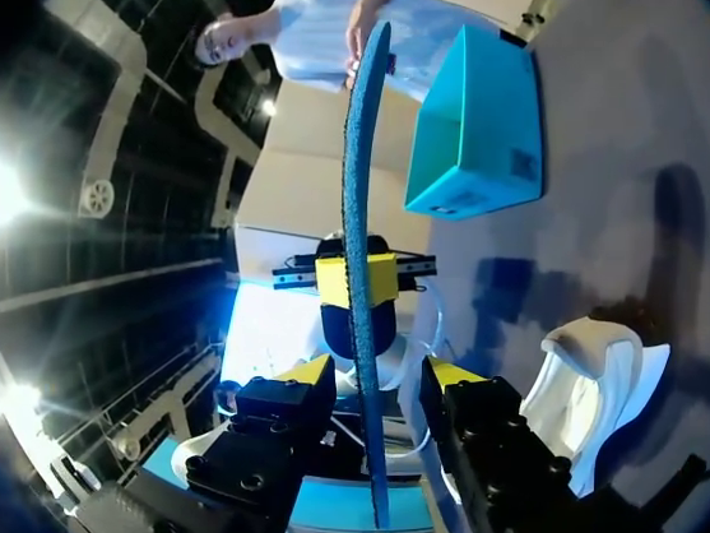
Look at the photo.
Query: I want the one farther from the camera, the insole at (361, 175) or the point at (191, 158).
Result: The point at (191, 158) is further.
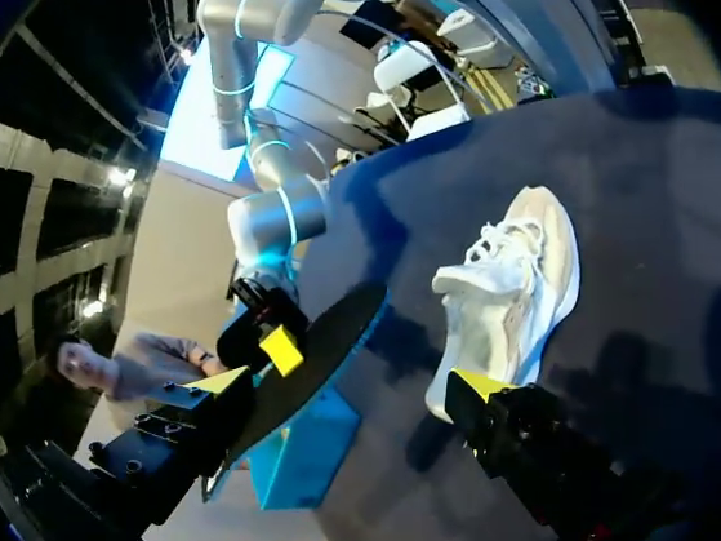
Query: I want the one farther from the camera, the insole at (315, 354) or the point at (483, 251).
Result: The point at (483, 251) is further.
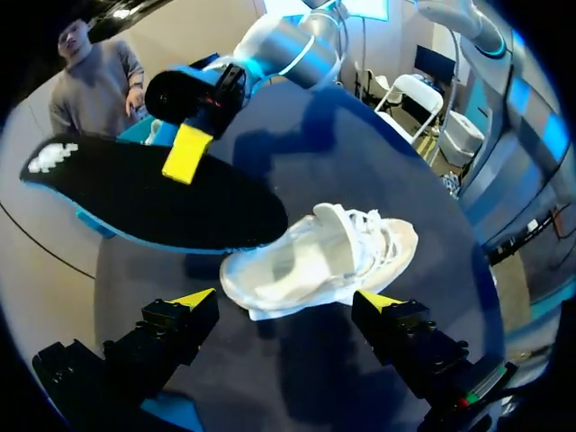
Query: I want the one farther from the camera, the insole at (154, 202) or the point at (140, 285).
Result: The point at (140, 285) is further.
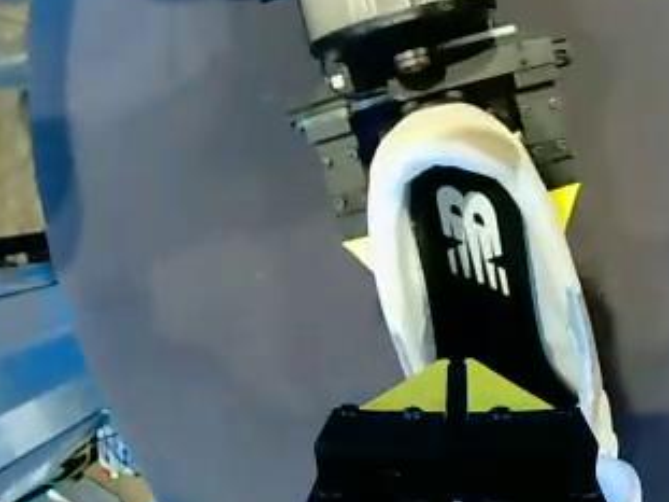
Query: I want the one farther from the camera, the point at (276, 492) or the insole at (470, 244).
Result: The point at (276, 492) is further.
